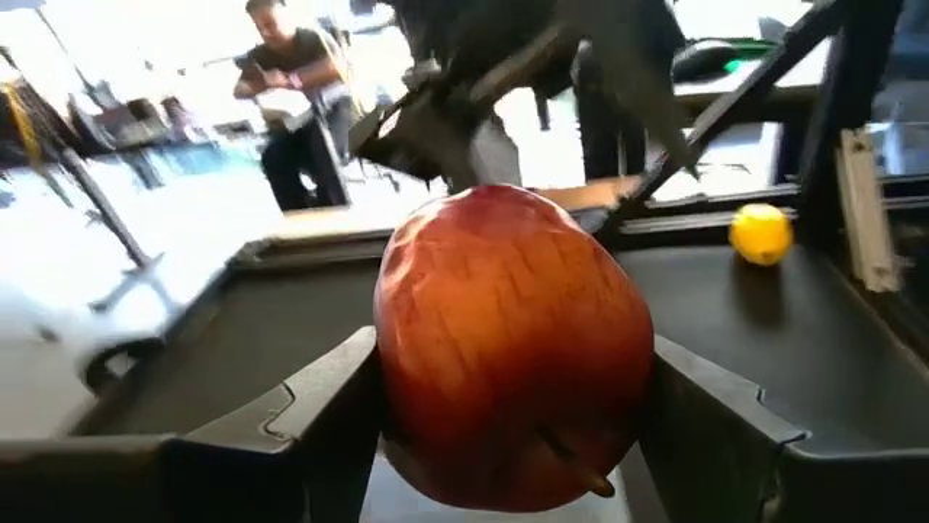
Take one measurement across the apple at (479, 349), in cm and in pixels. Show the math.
Real size ≈ 5.0 cm
Edges: (379, 349), (652, 349)
Apparent size = 652 - 379 = 273 px
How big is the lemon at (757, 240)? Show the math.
Real size ≈ 5.6 cm
Edges: (747, 261), (774, 206)
Apparent size = √((774 - 747)² + (261 - 206)²) = 61 px
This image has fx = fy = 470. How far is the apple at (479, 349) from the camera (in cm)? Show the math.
Depth = focal length × real size / apparent size = 470 × 5.0 / 273 = 8.6 cm
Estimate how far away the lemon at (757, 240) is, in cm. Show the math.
Depth = focal length × real size / apparent size = 470 × 5.6 / 61 = 43.1 cm
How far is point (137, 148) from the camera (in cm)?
279.3
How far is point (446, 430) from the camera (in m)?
0.081
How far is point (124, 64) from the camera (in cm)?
279.5
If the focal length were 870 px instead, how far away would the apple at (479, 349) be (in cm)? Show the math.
Depth = focal length × real size / apparent size = 870 × 5.0 / 273 = 15.9 cm
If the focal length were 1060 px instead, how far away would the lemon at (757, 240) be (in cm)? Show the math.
Depth = focal length × real size / apparent size = 1060 × 5.6 / 61 = 97.3 cm
